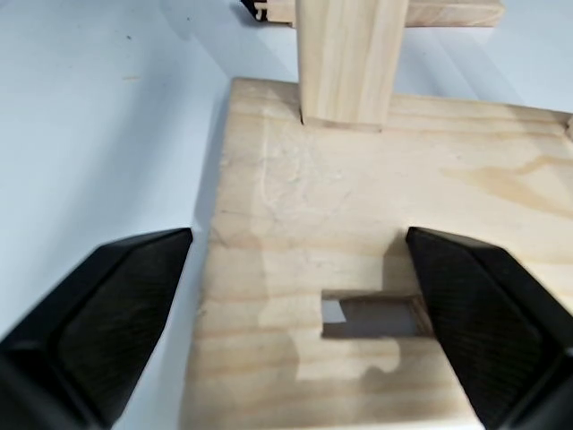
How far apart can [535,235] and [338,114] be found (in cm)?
9.4

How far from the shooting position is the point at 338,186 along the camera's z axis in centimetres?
11.1

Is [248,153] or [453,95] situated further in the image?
[453,95]

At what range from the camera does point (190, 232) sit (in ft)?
0.308

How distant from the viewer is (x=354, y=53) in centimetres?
10.5

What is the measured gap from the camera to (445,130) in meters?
0.131

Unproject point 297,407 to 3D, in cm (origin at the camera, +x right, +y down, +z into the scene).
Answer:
(0.2, 4.9, 7.4)

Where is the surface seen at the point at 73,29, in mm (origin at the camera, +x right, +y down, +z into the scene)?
(-156, -142, 191)

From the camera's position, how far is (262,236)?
9.8 centimetres

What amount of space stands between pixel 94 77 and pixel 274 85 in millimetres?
118

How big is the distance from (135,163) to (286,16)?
159 millimetres

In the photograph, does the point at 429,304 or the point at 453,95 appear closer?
the point at 429,304

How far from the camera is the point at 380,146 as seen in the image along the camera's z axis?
4.83 inches

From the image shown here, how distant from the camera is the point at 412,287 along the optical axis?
93 millimetres

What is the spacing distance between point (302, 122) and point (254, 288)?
0.257 ft

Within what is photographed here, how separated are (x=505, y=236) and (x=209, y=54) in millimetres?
201

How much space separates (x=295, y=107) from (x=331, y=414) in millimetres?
120

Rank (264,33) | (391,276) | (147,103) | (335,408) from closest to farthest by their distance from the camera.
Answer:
1. (335,408)
2. (391,276)
3. (147,103)
4. (264,33)

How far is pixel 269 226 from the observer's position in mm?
100

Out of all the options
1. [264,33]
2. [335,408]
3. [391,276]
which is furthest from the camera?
[264,33]

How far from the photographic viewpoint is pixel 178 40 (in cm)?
19.0

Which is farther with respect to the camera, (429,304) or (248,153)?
(248,153)

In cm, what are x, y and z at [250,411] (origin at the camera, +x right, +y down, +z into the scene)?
(-1.1, 4.9, 7.2)
